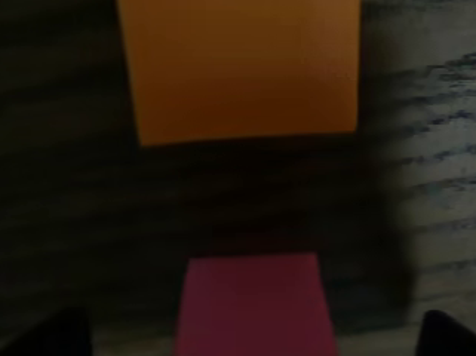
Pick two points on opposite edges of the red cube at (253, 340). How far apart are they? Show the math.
Real size ≈ 2.4 cm
Opposite edges: (177, 340), (334, 340)
Size in pixels = 334 - 177 = 157 px
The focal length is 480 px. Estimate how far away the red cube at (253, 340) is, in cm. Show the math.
Distance = focal length * real size / size in pixels = 480 * 2.4 / 157 = 7.3 cm
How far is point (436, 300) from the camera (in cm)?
10.0
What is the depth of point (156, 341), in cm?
10.3
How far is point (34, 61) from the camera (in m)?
0.077
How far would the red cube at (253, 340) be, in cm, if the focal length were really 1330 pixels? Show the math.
Distance = focal length * real size / size in pixels = 1330 * 2.4 / 157 = 20.3 cm
